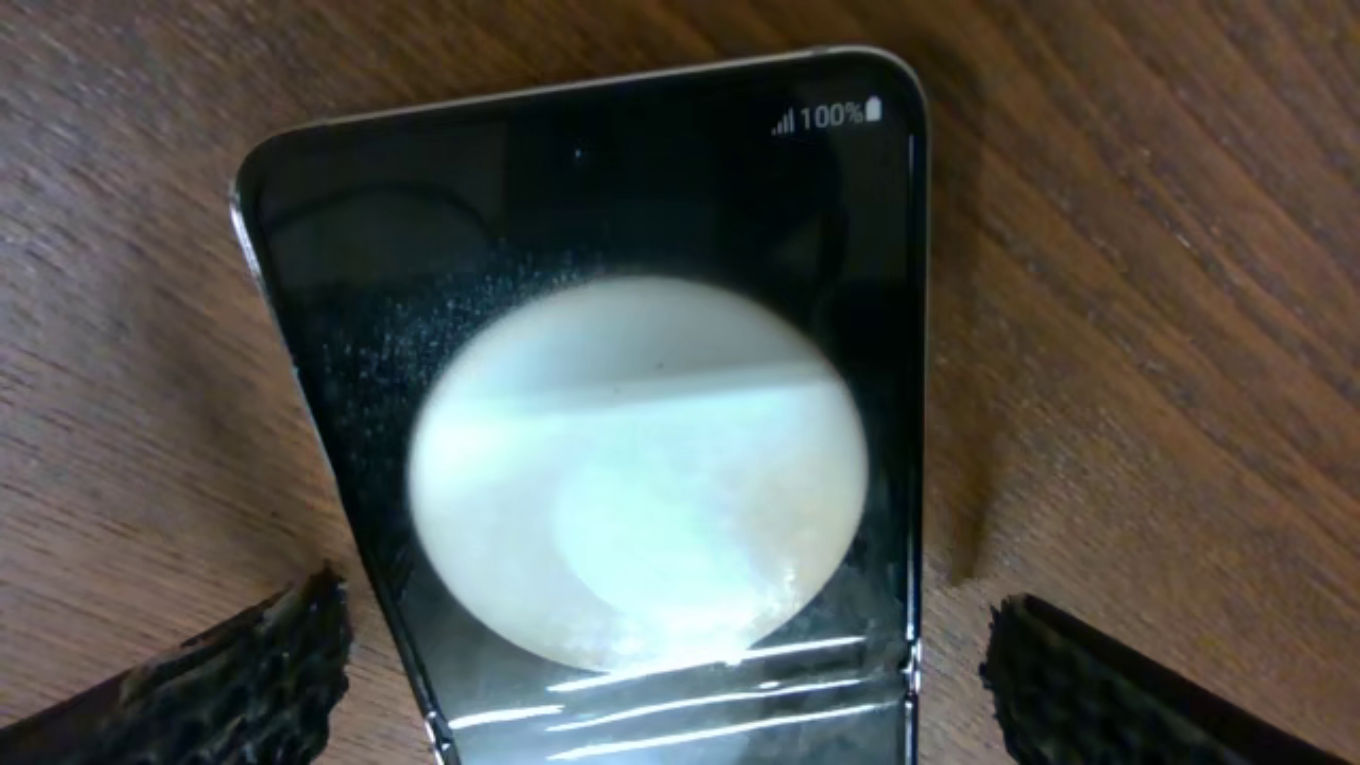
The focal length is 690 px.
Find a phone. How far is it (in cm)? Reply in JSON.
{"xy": [668, 215], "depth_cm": 7.7}
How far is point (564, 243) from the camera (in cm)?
7.7
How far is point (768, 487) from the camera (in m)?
0.091
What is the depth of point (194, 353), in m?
0.085
